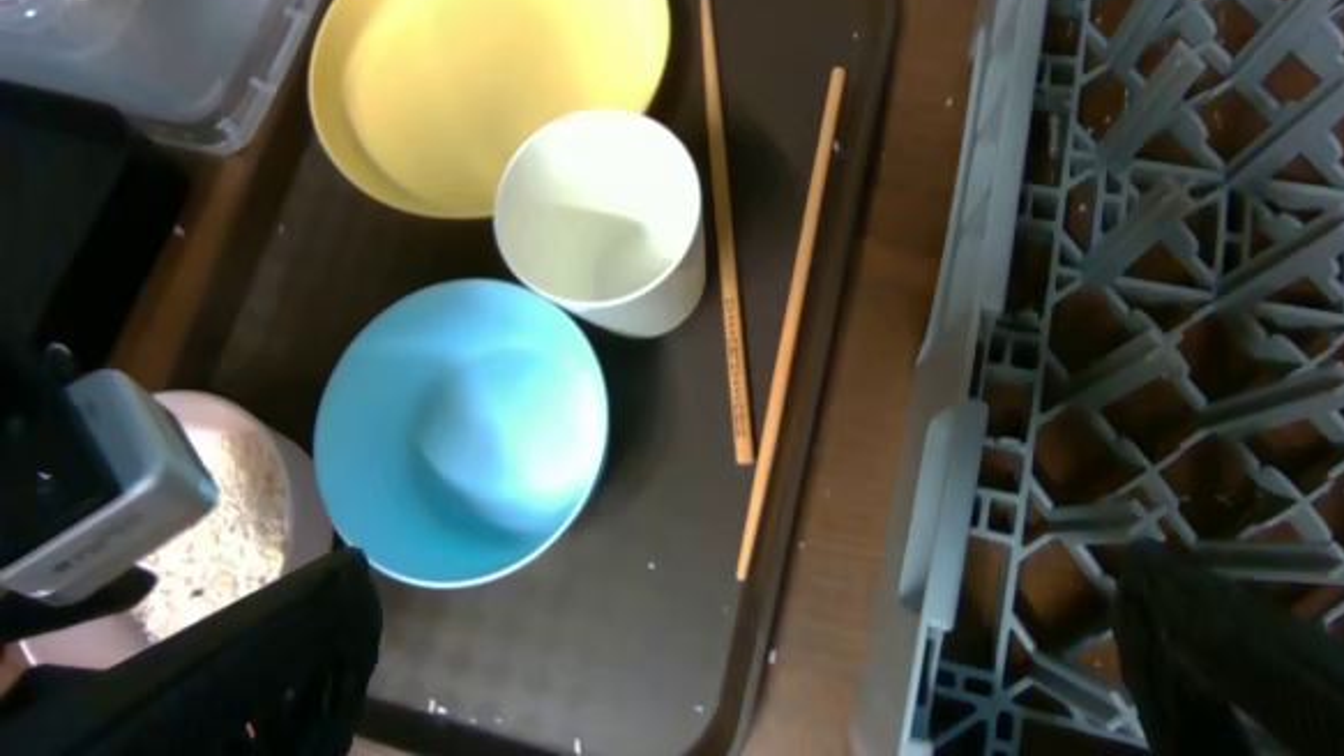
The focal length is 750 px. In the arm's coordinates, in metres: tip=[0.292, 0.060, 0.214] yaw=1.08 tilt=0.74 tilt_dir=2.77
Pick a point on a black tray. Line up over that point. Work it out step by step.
Black tray: at (602, 653)
Spot straight below the gripper: (791, 585)
Gap right in the image ≈ -0.078 m
Gap up in the image ≈ -0.027 m
Image right, in the arm's axes = (cos(yaw), sin(yaw)) = (cos(1.08), sin(1.08)) = (0.471, 0.882)
Image up, in the arm's axes = (-sin(yaw), cos(yaw)) = (-0.882, 0.471)
Move = gap right * image right + gap up * image up = -0.078 * (0.471, 0.882) + (-0.027) * (-0.882, 0.471) = (-0.013, -0.082) m
Target = tip + move = (0.292, 0.060) + (-0.013, -0.082) = (0.279, -0.022) m
Distance to move = sqrt((-0.013)^2 + (-0.082)^2) = 0.083 m
Already lined up (within 0.02 m)? 0.083 >= 0.02, so no
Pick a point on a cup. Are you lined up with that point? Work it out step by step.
Cup: at (595, 224)
Spot straight below the gripper: (791, 585)
Gap right in the image ≈ -0.083 m
Gap up in the image ≈ 0.153 m
Image right, in the arm's axes = (cos(yaw), sin(yaw)) = (cos(1.08), sin(1.08)) = (0.471, 0.882)
Image up, in the arm's axes = (-sin(yaw), cos(yaw)) = (-0.882, 0.471)
Move = gap right * image right + gap up * image up = -0.083 * (0.471, 0.882) + 0.153 * (-0.882, 0.471) = (-0.174, -0.001) m
Target = tip + move = (0.292, 0.060) + (-0.174, -0.001) = (0.118, 0.059) m
Distance to move = sqrt((-0.174)^2 + (-0.001)^2) = 0.174 m
Lined up (within 0.02 m)? 0.174 >= 0.02, so no
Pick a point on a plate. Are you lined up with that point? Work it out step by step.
Plate: at (494, 31)
Spot straight below the gripper: (791, 585)
Gap right in the image ≈ -0.148 m
Gap up in the image ≈ 0.276 m
Image right, in the arm's axes = (cos(yaw), sin(yaw)) = (cos(1.08), sin(1.08)) = (0.471, 0.882)
Image up, in the arm's axes = (-sin(yaw), cos(yaw)) = (-0.882, 0.471)
Move = gap right * image right + gap up * image up = -0.148 * (0.471, 0.882) + 0.276 * (-0.882, 0.471) = (-0.313, -0.001) m
Target = tip + move = (0.292, 0.060) + (-0.313, -0.001) = (-0.021, 0.059) m
Distance to move = sqrt((-0.313)^2 + (-0.001)^2) = 0.313 m
Lined up (within 0.02 m)? 0.313 >= 0.02, so no
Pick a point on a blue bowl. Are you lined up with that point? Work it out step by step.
Blue bowl: at (464, 411)
Spot straight below the gripper: (791, 585)
Gap right in the image ≈ -0.145 m
Gap up in the image ≈ 0.074 m
Image right, in the arm's axes = (cos(yaw), sin(yaw)) = (cos(1.08), sin(1.08)) = (0.471, 0.882)
Image up, in the arm's axes = (-sin(yaw), cos(yaw)) = (-0.882, 0.471)
Move = gap right * image right + gap up * image up = -0.145 * (0.471, 0.882) + 0.074 * (-0.882, 0.471) = (-0.134, -0.093) m
Target = tip + move = (0.292, 0.060) + (-0.134, -0.093) = (0.158, -0.033) m
Distance to move = sqrt((-0.134)^2 + (-0.093)^2) = 0.163 m
Lined up (within 0.02 m)? 0.163 >= 0.02, so no
